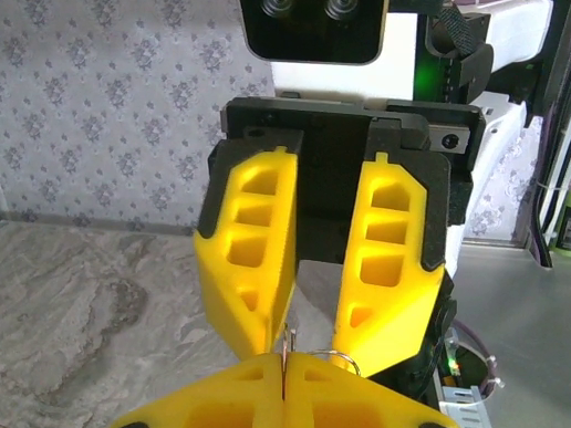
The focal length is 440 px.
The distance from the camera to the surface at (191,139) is 29.9 inches.
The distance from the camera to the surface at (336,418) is 2.8 inches.
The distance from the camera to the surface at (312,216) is 6.8 inches.
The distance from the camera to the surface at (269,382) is 3.0 inches.
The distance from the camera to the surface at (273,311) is 4.4 inches.
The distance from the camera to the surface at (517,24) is 14.3 inches.
